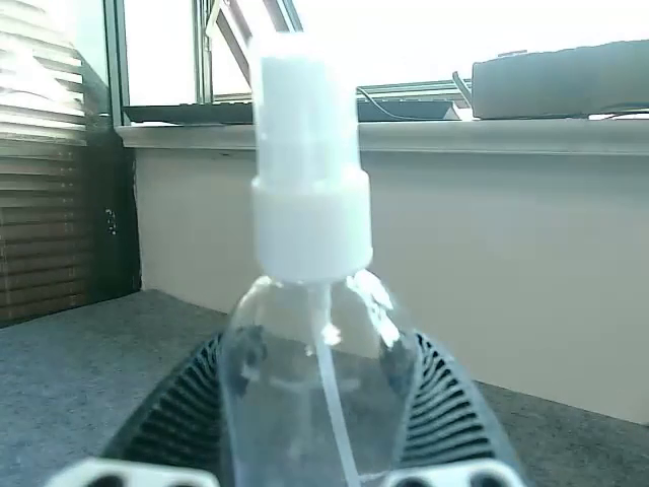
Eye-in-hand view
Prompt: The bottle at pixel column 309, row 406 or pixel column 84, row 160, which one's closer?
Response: the bottle at pixel column 309, row 406

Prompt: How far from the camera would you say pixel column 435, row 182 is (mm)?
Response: 476 mm

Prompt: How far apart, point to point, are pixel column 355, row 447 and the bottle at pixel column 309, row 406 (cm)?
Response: 1.4 cm

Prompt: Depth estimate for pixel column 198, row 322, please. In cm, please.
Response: 62.7 cm

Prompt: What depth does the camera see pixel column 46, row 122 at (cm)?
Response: 66.9 cm

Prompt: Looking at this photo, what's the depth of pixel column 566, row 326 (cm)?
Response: 43.5 cm

